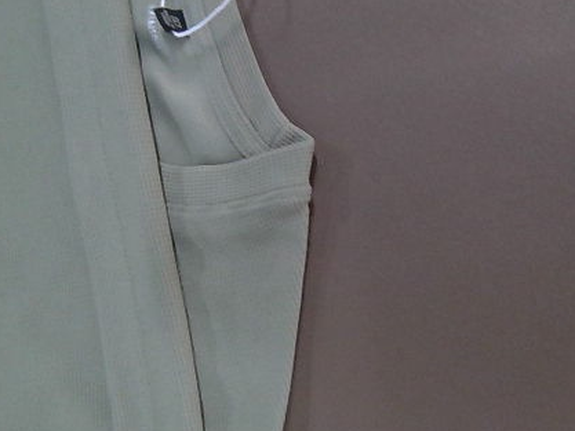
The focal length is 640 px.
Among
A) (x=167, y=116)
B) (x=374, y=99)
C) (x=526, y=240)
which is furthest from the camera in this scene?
(x=167, y=116)

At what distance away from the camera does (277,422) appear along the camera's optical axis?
0.897ft

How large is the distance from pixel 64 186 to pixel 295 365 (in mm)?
144

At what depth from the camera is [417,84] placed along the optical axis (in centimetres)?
27.1

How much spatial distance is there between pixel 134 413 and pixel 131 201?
0.319ft

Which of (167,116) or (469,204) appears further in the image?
(167,116)

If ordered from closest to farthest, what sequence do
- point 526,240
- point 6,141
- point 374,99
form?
point 526,240 → point 374,99 → point 6,141

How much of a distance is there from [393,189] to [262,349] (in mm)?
90

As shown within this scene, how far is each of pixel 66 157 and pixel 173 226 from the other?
0.220ft

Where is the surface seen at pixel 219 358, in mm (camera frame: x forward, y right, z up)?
(286, -30, -64)

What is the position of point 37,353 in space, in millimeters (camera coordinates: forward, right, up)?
(316, -122, -68)

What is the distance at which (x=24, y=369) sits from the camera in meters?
0.317

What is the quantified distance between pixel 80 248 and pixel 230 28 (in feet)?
0.415

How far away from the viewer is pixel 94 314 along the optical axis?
306 millimetres

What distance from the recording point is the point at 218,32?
297mm

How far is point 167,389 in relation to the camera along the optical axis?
288 mm

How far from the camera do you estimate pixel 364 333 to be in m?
0.268

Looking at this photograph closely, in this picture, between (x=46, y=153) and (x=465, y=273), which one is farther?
(x=46, y=153)

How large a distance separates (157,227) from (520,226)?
0.158m

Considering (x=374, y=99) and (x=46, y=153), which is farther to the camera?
(x=46, y=153)

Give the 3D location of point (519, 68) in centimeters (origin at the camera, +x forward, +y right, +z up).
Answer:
(25.8, 9.4, 6.0)

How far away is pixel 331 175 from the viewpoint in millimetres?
279

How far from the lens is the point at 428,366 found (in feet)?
0.848
